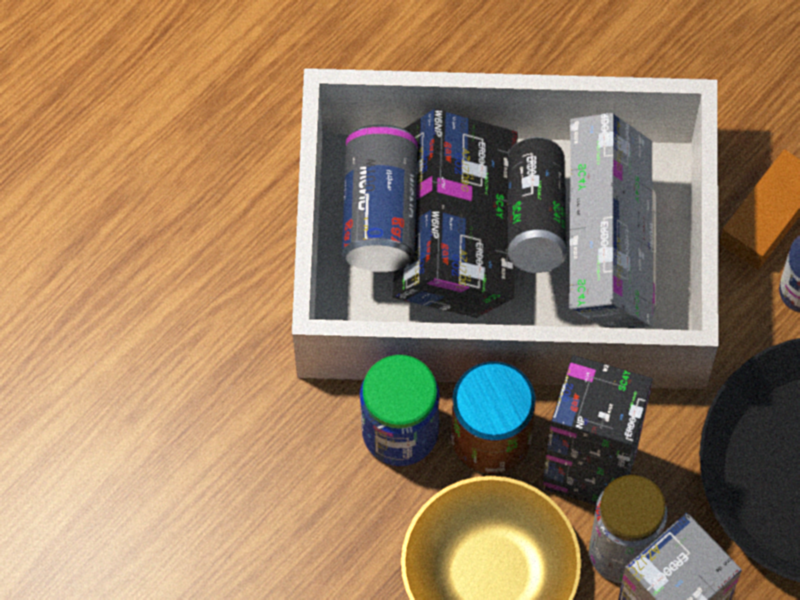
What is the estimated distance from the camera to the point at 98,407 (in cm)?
291.6

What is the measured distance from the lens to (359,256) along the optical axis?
9.380 ft

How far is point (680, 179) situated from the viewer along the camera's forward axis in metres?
2.990

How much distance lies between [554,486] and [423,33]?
18.88 inches

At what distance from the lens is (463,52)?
119.73 inches

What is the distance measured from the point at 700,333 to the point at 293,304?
1.295 feet

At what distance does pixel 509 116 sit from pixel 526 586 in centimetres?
44.5

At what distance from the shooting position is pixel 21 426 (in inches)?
114.58

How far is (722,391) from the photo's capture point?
2872 millimetres

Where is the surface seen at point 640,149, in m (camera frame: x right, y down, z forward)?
(0.219, -0.137, 2.871)

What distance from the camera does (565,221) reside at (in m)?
2.848

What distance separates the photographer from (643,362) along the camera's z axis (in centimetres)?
285.5

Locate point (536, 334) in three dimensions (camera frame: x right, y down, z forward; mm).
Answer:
(122, 31, 2812)

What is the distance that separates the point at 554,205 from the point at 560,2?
0.299m

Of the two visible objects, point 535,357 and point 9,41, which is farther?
point 9,41
